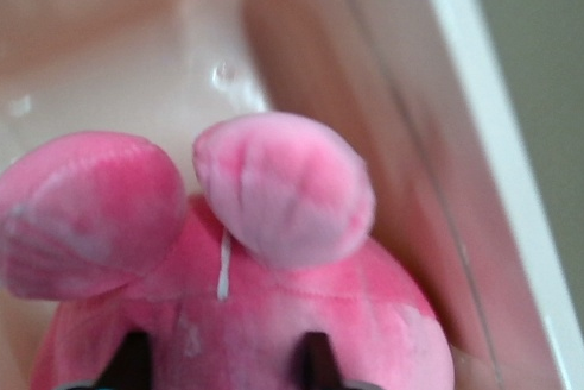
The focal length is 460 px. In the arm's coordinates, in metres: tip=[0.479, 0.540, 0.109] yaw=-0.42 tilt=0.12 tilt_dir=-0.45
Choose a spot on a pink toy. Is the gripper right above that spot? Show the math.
Pink toy: at (264, 260)
Where the gripper would land: (230, 358)
Offset right in the image ≈ 0.012 m
Offset up in the image ≈ 0.036 m
Image right, in the arm's axes = (cos(yaw), sin(yaw)) = (cos(-0.42), sin(-0.42)) = (0.913, -0.408)
Image up, in the arm's axes = (-sin(yaw), cos(yaw)) = (0.408, 0.913)
Move = offset right · image right + offset up · image up = 0.012 · (0.913, -0.408) + 0.036 · (0.408, 0.913) = (0.026, 0.028) m
Goal = tip + move = (0.479, 0.540) + (0.026, 0.028) = (0.505, 0.568) m
Distance to move = √(0.026² + 0.028²) = 0.038 m
Lined up (within 0.02 m)? 0.038 ≥ 0.02, so no
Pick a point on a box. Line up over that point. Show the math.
Box: at (35, 23)
Where the gripper would land: (230, 358)
Offset right in the image ≈ -0.089 m
Offset up in the image ≈ 0.135 m
Image right, in the arm's axes = (cos(yaw), sin(yaw)) = (cos(-0.42), sin(-0.42)) = (0.913, -0.408)
Image up, in the arm's axes = (-sin(yaw), cos(yaw)) = (0.408, 0.913)
Move = offset right · image right + offset up · image up = -0.089 · (0.913, -0.408) + 0.135 · (0.408, 0.913) = (-0.026, 0.160) m
Goal = tip + move = (0.479, 0.540) + (-0.026, 0.160) = (0.453, 0.700) m
Distance to move = √((-0.026)² + 0.160²) = 0.162 m
Already lined up (within 0.02 m)? 0.162 ≥ 0.02, so no
